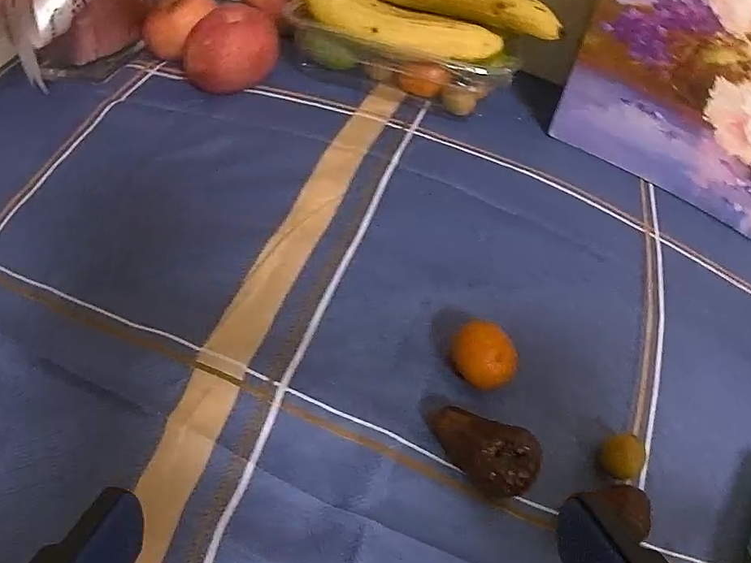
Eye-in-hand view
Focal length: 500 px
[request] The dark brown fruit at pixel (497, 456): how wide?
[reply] Just about 29 mm.
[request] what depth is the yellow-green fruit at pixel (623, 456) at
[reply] I'd say 219 mm.
